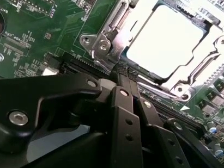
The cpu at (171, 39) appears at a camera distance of 15.0 centimeters.
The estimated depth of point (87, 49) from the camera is 16.0 centimeters.
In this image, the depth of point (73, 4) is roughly 14.6 centimeters.
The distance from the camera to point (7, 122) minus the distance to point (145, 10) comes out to -7.4 centimeters.
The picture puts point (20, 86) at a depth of 8.5 centimeters.
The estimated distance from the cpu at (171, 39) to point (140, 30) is 2.3 centimeters.
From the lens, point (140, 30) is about 14.7 centimeters away.
